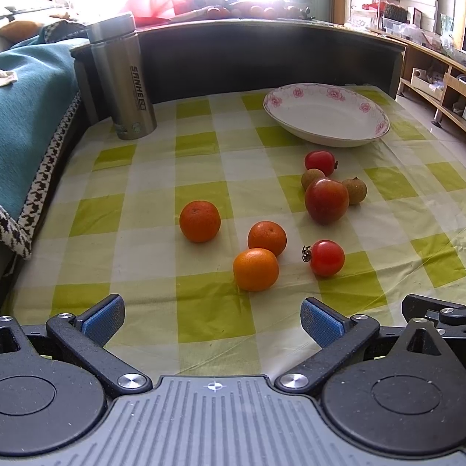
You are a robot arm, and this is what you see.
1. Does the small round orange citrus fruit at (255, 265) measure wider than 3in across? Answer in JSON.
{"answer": false}
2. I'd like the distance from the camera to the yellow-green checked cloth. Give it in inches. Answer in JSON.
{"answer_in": 8.6}
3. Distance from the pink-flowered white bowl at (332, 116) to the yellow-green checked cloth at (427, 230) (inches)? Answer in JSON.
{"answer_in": 8.9}
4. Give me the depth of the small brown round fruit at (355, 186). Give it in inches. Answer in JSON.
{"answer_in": 9.4}
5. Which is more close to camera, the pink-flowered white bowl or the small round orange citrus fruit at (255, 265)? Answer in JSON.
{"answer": "small round orange citrus fruit"}
